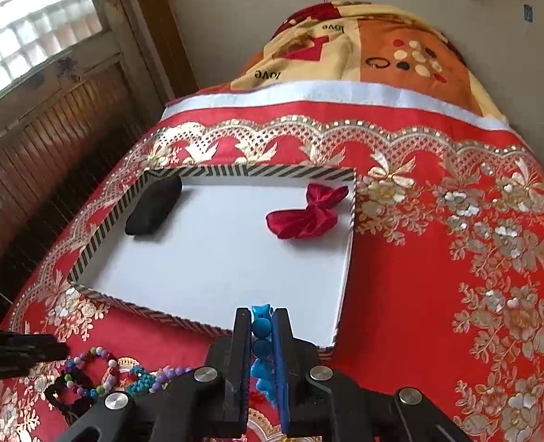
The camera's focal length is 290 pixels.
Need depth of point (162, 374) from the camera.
Roughly 217 millimetres.
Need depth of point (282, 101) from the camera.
Roughly 481 millimetres.
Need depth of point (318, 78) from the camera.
Roughly 468 millimetres.
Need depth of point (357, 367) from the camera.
Roughly 213 millimetres.
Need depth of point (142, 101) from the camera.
Roughly 731 millimetres.
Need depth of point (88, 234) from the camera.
Roughly 413 millimetres.
